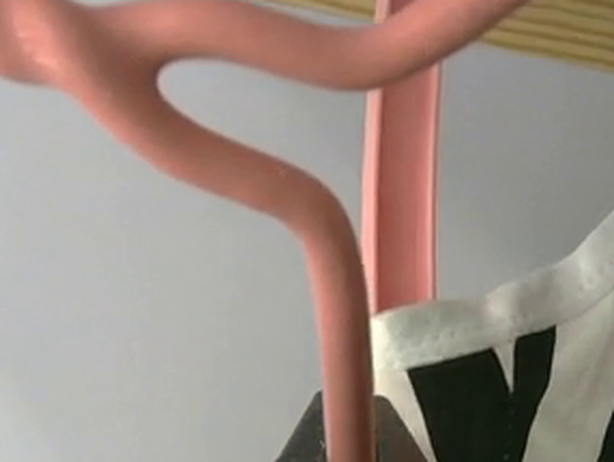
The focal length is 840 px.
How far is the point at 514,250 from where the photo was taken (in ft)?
1.929

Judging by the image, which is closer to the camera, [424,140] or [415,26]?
[415,26]

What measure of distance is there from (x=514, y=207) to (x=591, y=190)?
6.0cm

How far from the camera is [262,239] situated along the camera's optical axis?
54.7 cm

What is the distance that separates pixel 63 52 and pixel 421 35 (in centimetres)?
3.8

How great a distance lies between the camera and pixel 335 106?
0.536 metres

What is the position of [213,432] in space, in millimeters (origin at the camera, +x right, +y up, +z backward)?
(-64, -139, -574)

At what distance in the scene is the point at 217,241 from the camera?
1.769 ft

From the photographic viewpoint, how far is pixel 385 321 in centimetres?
17.1

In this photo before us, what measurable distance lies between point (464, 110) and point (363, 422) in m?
0.477

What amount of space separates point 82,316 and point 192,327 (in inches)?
2.69

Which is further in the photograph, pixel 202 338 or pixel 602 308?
pixel 202 338

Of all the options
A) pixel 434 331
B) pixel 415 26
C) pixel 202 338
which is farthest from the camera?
pixel 202 338

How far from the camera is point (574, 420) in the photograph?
17.5cm

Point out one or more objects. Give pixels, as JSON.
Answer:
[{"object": "pink hanger", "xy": [381, 44]}]

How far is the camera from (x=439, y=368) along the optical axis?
0.562ft

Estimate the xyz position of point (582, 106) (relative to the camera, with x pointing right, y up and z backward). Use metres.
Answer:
(0.188, 0.084, -0.568)

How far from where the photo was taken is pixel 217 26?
0.093 m
